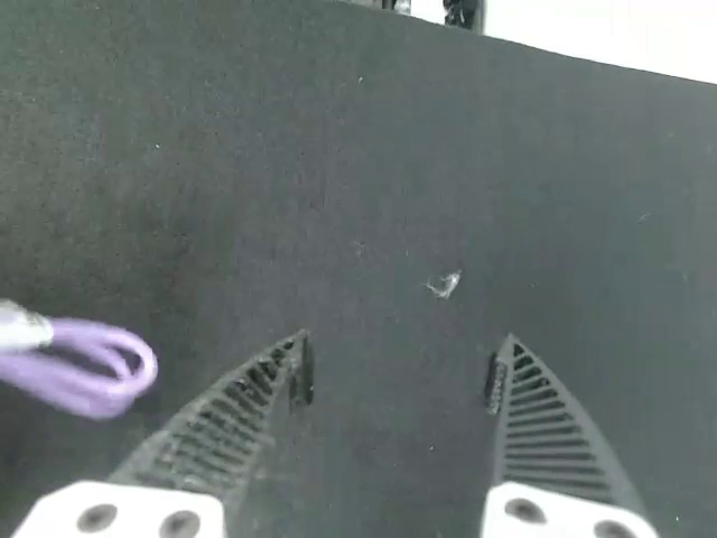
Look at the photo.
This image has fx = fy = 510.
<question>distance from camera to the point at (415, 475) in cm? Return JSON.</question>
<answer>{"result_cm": 27.4}</answer>
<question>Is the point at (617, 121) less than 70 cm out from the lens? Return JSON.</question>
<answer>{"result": true}</answer>
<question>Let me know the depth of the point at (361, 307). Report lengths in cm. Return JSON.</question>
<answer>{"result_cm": 28.5}</answer>
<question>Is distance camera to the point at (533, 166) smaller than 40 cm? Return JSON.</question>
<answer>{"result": true}</answer>
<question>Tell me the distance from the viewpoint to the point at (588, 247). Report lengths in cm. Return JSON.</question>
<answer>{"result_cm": 31.5}</answer>
